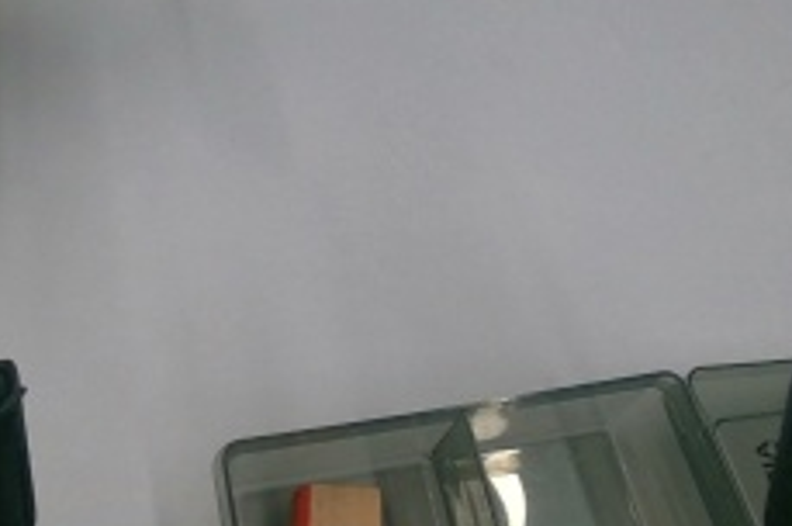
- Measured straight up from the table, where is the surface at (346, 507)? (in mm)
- 16 mm.
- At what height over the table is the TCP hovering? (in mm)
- 120 mm.
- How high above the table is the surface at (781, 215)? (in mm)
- 0 mm.
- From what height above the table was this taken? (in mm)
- 222 mm.
